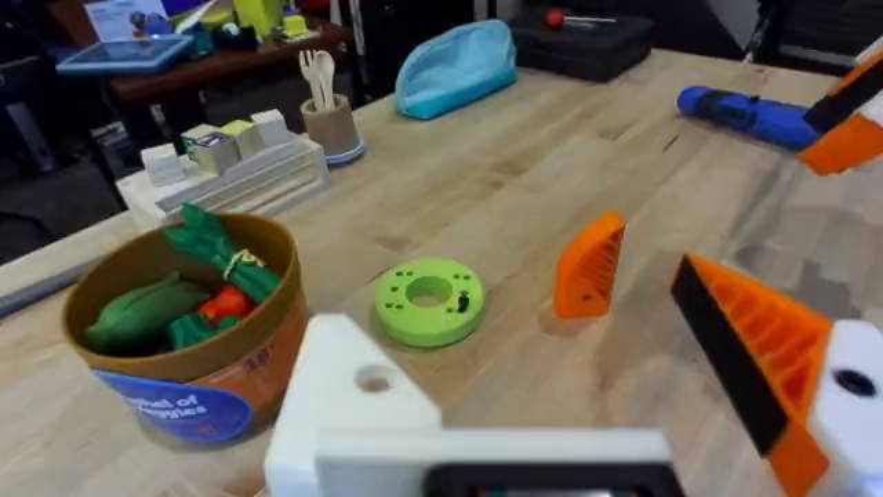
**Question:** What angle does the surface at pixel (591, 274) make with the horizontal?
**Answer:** 89°.

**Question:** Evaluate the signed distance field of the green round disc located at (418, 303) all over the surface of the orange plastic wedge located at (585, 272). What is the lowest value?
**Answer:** 5.4 centimetres.

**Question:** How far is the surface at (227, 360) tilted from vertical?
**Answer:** 5°.

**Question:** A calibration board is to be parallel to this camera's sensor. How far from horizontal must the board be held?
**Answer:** 52°.

